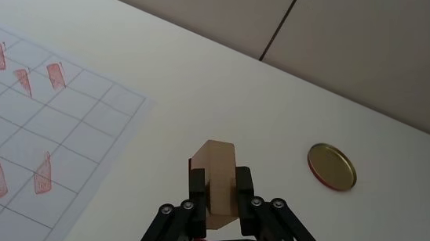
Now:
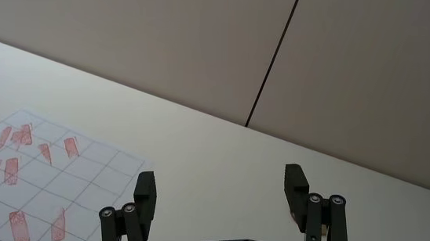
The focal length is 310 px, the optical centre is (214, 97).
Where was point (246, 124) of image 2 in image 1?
[261, 58]
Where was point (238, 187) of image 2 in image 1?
[252, 133]
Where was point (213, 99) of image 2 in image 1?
[226, 26]
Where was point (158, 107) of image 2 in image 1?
[162, 31]
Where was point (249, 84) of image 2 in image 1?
[272, 12]
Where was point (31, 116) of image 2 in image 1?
[4, 32]
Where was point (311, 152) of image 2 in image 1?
[331, 97]
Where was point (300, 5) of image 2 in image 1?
out of view
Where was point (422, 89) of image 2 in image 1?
out of view
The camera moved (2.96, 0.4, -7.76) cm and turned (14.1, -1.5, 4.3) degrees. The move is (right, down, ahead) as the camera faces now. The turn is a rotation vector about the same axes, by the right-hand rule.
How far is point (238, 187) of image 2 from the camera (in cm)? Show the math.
Same point in image 1: (252, 133)
Lens distortion: small
Corrected for the turn = (252, 133) rotated by (-14.1, 1.5, -4.3) degrees = (269, 211)
Parallax in x = 269 - 238 = 31 px
Pixels from centre = 269 - 214 = 55 px
Depth = (focal length * move right - pixels from centre * move ahead) / parallax = (310 * 2.96 - 55 * (-7.76)) / 31 = (917.6 - (-426.8)) / 31 = 1344.4 / 31 = 43.4 cm
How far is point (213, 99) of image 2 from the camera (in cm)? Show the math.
Same point in image 1: (226, 26)
Lens distortion: small
Corrected for the turn = (226, 26) rotated by (-14.1, 1.5, -4.3) degrees = (231, 102)
Parallax in x = 231 - 213 = 18 px
Pixels from centre = 231 - 214 = 17 px
Depth = (focal length * move right - pixels from centre * move ahead) / parallax = (310 * 2.96 - 17 * (-7.76)) / 18 = (917.6 - (-131.92)) / 18 = 1049.52 / 18 = 58.3 cm
